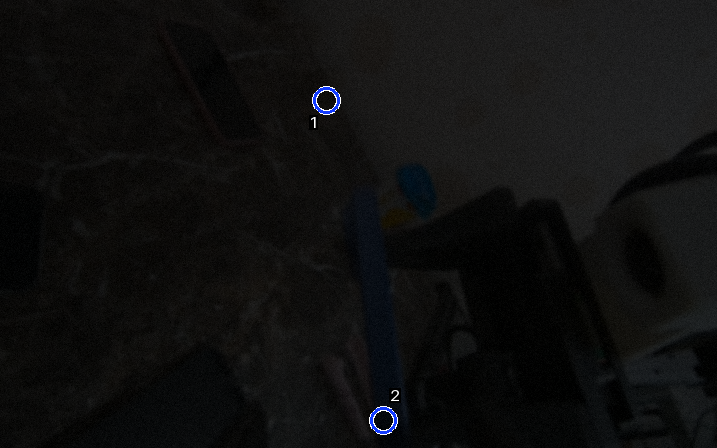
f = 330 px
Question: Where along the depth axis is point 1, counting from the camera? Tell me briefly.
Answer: About 64.2 centimeters from the camera.

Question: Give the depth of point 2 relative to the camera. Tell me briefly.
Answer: The depth is 8.4 centimeters.

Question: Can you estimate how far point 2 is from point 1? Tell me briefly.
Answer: 62.3 centimeters or so.

